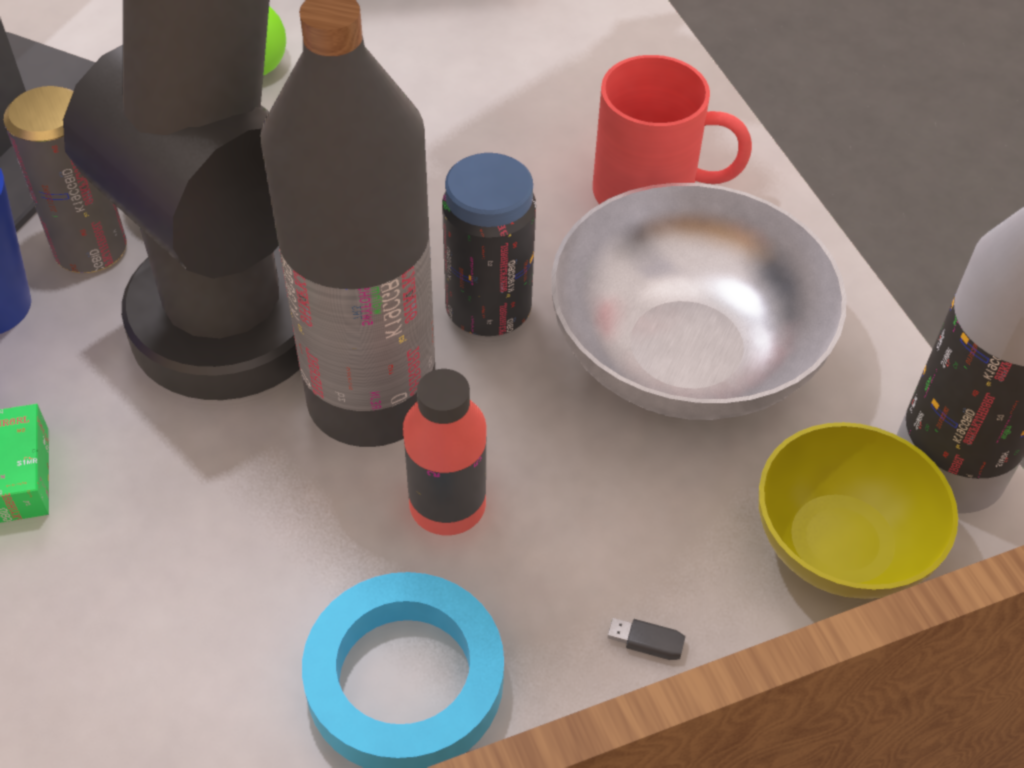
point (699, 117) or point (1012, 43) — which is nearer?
point (699, 117)

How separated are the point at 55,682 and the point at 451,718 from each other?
23.3 cm

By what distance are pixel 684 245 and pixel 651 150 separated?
0.072 metres

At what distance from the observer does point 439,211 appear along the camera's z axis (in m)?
1.009

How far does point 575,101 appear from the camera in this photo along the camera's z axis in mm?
1089

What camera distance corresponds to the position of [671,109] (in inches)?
39.56

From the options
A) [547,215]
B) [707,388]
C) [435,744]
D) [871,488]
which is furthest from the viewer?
[547,215]

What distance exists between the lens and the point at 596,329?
92.3cm

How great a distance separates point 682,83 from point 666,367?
22.1 centimetres

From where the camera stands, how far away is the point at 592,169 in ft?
3.411

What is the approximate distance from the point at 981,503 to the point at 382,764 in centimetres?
40.8

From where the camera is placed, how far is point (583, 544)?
83.2 centimetres

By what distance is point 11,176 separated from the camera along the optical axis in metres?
1.009

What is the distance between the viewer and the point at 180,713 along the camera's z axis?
2.491 ft

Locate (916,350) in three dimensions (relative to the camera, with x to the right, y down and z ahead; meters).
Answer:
(0.283, -0.023, 0.933)

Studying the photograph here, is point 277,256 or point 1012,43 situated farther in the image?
point 1012,43

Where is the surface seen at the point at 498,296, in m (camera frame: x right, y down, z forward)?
(-0.009, -0.059, 0.895)

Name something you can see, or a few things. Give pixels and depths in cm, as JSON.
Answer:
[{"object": "bowl", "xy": [697, 299], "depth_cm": 95.3}]
